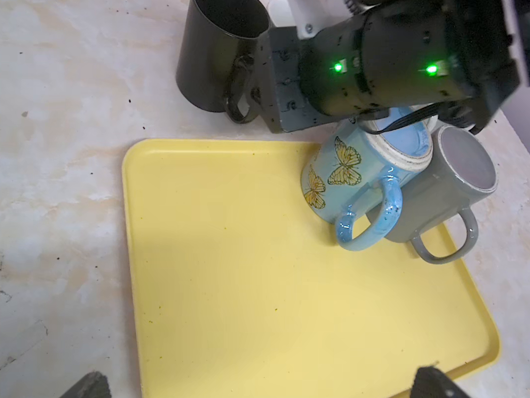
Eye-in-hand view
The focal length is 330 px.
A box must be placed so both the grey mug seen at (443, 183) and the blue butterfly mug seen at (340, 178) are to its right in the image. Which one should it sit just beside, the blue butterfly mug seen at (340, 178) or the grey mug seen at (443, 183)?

the blue butterfly mug

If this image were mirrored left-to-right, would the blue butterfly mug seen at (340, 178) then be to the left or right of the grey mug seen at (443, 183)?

right

